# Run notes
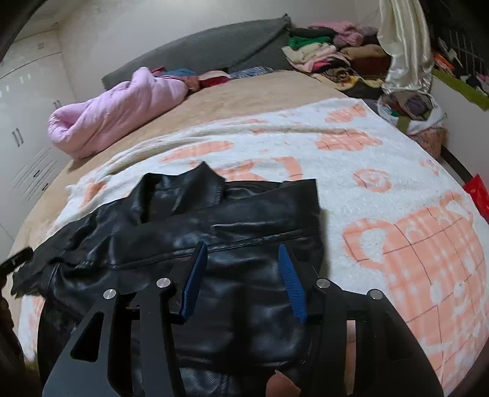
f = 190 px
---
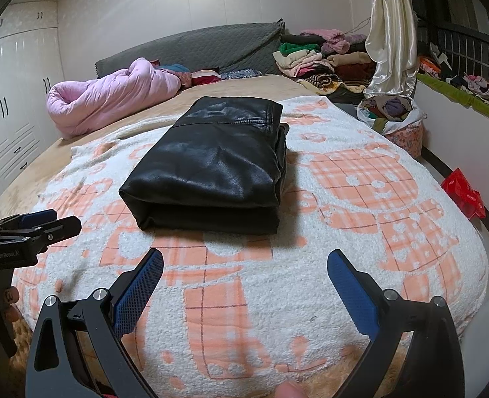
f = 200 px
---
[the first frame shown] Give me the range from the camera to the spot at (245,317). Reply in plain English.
From where the picture was taken, the spot at (245,317) is about 0.129 m away.
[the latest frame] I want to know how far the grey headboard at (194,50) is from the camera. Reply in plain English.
The distance between the camera and the grey headboard at (194,50) comes out to 1.630 m.
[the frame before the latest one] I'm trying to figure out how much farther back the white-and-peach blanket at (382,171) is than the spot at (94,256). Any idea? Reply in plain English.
The distance from the camera to the white-and-peach blanket at (382,171) exceeds that to the spot at (94,256) by 0.040 m.
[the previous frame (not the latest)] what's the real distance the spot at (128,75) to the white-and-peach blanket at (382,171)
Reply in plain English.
Measured point to point, the spot at (128,75) and the white-and-peach blanket at (382,171) are 2.350 m apart.
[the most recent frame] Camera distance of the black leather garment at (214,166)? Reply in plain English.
The scene depth at the black leather garment at (214,166) is 0.224 m.
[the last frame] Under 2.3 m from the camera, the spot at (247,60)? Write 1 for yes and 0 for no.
1
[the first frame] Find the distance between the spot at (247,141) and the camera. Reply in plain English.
In camera coordinates, the spot at (247,141) has a depth of 0.395 m.
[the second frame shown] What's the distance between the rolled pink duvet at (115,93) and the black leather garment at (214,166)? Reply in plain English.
The direct distance between the rolled pink duvet at (115,93) and the black leather garment at (214,166) works out to 1.086 m.
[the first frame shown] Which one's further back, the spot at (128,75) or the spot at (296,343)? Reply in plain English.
Of the spot at (128,75) and the spot at (296,343), the one with the larger depth is the spot at (128,75).
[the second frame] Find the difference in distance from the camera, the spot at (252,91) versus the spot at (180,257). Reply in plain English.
With the spot at (180,257) set to zero depth, the spot at (252,91) sits at 0.798 m.
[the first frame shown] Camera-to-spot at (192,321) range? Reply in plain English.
The scene depth at the spot at (192,321) is 0.137 m.
